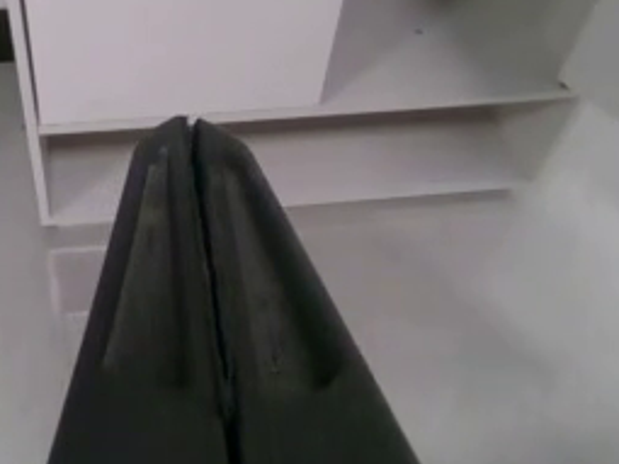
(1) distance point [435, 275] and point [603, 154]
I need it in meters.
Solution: 0.245 m
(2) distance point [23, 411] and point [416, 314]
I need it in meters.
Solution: 0.332 m
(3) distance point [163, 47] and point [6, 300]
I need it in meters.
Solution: 0.254 m
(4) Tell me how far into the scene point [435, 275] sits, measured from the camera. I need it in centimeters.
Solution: 73.1 cm
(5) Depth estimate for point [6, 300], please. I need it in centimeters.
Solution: 63.6 cm
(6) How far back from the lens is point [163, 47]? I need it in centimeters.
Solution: 56.1 cm
